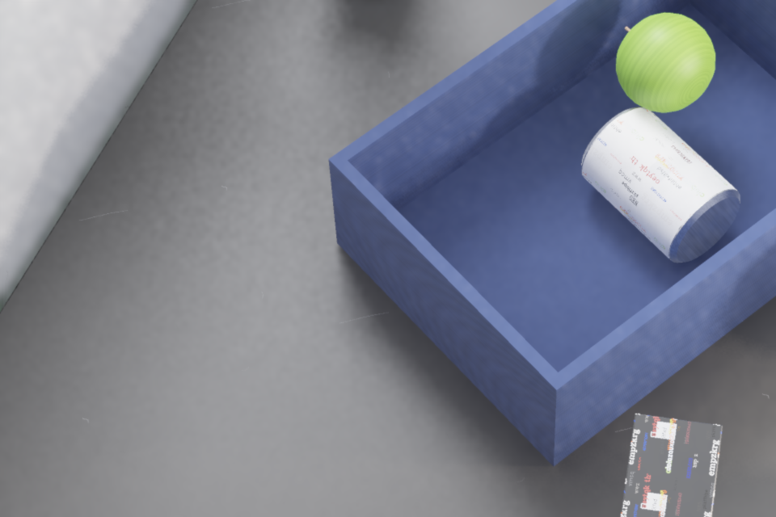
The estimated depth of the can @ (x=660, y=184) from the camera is 2.0 m.
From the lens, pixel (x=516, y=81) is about 2.0 m away.
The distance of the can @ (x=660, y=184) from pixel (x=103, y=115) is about 0.5 m.
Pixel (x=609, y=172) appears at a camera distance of 2.0 m.
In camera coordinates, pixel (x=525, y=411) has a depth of 1.9 m.
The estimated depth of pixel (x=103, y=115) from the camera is 2.1 m.
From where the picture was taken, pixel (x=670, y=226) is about 2.0 m away.
